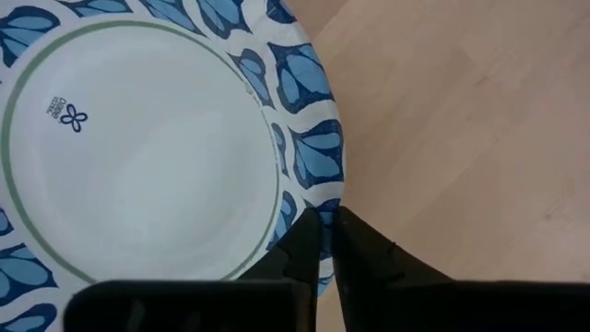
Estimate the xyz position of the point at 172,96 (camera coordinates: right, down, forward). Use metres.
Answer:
(-0.056, -0.032, 0.133)

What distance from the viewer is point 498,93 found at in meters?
0.131

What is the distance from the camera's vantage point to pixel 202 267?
0.492 feet

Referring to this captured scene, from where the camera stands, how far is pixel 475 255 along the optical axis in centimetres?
14.9

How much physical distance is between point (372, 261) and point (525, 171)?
11.8 centimetres

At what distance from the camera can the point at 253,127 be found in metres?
0.131

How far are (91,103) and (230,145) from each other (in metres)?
0.064

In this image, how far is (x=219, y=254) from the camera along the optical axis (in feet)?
0.487

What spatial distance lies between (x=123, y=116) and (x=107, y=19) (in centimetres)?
4.0

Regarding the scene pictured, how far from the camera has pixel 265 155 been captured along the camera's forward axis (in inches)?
5.26

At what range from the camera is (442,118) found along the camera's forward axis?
0.133 metres

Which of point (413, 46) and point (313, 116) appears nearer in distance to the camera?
point (313, 116)

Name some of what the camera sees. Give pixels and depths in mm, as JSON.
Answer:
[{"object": "blue-rimmed bowl", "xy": [138, 158], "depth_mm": 140}]

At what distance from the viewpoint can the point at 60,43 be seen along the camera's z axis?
125mm

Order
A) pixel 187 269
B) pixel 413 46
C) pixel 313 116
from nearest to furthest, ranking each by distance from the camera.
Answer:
pixel 313 116 < pixel 413 46 < pixel 187 269

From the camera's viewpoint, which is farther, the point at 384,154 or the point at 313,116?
the point at 384,154

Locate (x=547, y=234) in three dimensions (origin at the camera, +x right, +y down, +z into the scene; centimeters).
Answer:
(12.4, 3.3, 14.7)

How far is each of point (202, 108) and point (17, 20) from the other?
0.261 feet
